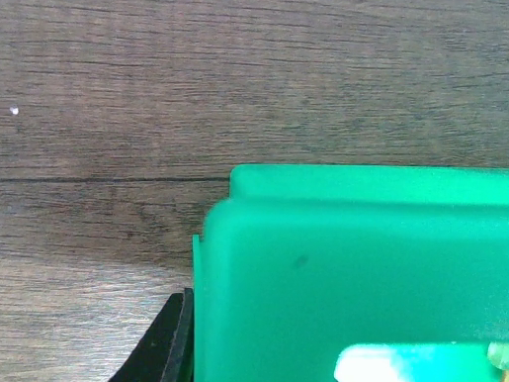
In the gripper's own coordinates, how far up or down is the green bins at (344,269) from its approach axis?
Moving 40 millimeters up aligns it.
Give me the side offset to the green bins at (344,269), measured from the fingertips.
From here, 15 millimeters right.
